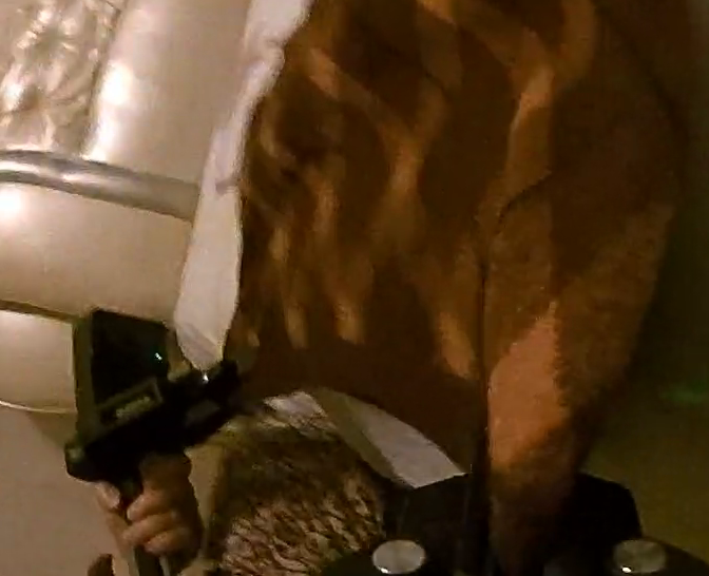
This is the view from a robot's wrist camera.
Operator: Give me the depth of pixel (198, 74).
Robot: 1.191 metres
Operator: Find the distance between pixel (20, 562) and the camera.
Robot: 1.367 metres
Operator: Which sits in front relative to the camera, pixel (294, 472) or the padded headboard at (98, 113)?
Robot: pixel (294, 472)
Operator: Based on this photo, what's the distance between pixel (198, 74) and the padded headboard at (98, 113)?
Robot: 0.214 metres
Operator: Checking: how far is pixel (88, 503) from my camera right now?
Robot: 1.382 metres
